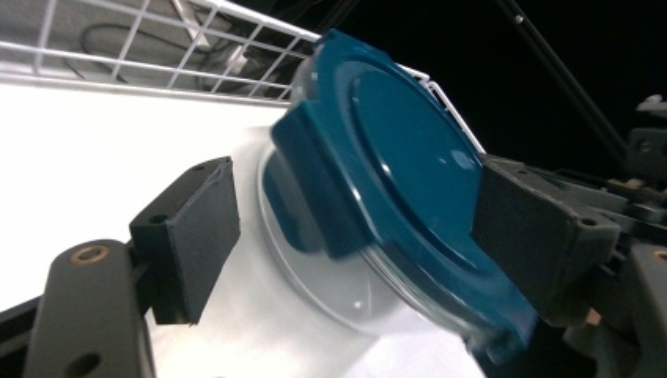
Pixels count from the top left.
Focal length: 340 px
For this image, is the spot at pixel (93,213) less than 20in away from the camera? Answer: Yes
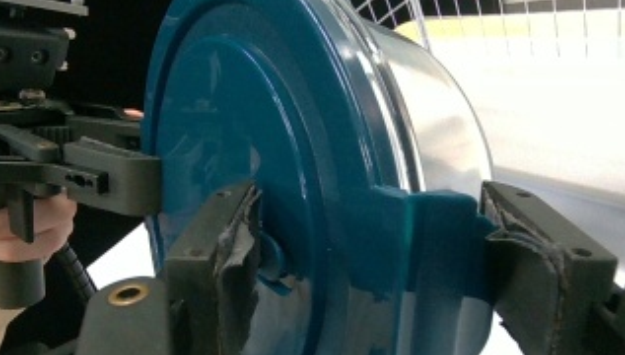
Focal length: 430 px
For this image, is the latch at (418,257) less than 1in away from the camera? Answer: No
